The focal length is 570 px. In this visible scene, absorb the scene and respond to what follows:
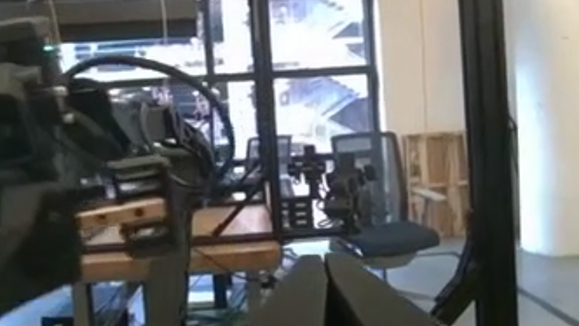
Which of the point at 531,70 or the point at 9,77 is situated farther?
the point at 531,70

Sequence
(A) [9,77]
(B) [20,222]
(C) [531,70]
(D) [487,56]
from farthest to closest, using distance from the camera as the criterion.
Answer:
1. (C) [531,70]
2. (D) [487,56]
3. (A) [9,77]
4. (B) [20,222]

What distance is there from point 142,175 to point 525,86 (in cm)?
441.9

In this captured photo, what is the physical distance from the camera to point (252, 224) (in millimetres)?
2236

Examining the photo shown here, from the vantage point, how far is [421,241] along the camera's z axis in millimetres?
3175

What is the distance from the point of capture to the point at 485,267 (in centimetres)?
60.2

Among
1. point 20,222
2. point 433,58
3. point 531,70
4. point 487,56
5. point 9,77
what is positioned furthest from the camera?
point 433,58

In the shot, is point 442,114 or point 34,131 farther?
point 442,114

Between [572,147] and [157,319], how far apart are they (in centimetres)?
417.0

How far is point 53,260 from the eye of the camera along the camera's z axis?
0.284 meters

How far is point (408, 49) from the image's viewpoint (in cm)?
463.7

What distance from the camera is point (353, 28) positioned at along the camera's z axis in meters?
4.750

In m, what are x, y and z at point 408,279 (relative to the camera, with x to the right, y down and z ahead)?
(0.793, 0.779, 3.775)

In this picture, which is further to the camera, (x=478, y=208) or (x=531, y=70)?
(x=531, y=70)

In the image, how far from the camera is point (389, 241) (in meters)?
3.193

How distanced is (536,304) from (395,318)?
12.436 feet

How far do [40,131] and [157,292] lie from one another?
0.358 metres

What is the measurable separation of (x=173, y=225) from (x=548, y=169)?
438.6 centimetres

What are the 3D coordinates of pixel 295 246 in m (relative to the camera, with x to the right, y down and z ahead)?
(0.021, 0.309, 2.084)

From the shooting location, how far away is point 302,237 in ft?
6.854

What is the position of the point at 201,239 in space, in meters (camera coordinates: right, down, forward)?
(-0.318, 0.276, 2.025)

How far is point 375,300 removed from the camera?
83 millimetres

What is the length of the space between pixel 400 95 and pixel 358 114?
380 mm
